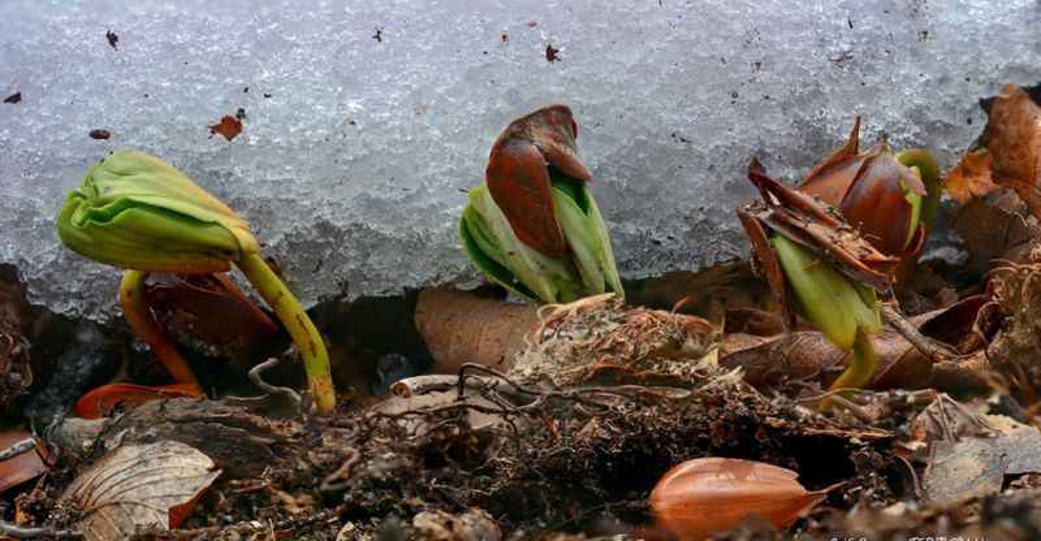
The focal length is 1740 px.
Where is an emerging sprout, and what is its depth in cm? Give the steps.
Pixel: (177, 242)
Opposite edges: (83, 180), (328, 359)
Size in the image = sqrt((328 - 83)^2 + (359 - 180)^2) = 303 px
Physical size: about 2.8 cm
Depth = focal length * physical size / size in the image = 1740 * 2.8 / 303 = 16.1 cm
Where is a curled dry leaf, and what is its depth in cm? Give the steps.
Pixel: (886, 345)
Opposite edges: (720, 363), (993, 337)
Size in the image = sqrt((993 - 720)^2 + (363 - 337)^2) = 274 px
Physical size: about 2.7 cm
Depth = focal length * physical size / size in the image = 1740 * 2.7 / 274 = 17.1 cm
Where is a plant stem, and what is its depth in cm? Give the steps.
Pixel: (294, 328)
Opposite edges: (253, 254), (335, 407)
Size in the image = sqrt((335 - 253)^2 + (407 - 254)^2) = 174 px
Physical size: about 1.7 cm
Depth = focal length * physical size / size in the image = 1740 * 1.7 / 174 = 17.0 cm
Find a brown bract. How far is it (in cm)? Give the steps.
Pixel: (808, 234)
Opposite edges: (750, 203), (892, 278)
Size in the image = sqrt((892 - 750)^2 + (278 - 203)^2) = 161 px
Physical size: about 1.4 cm
Depth = focal length * physical size / size in the image = 1740 * 1.4 / 161 = 15.1 cm
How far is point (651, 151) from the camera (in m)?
0.196
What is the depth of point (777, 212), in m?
0.157
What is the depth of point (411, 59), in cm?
20.8
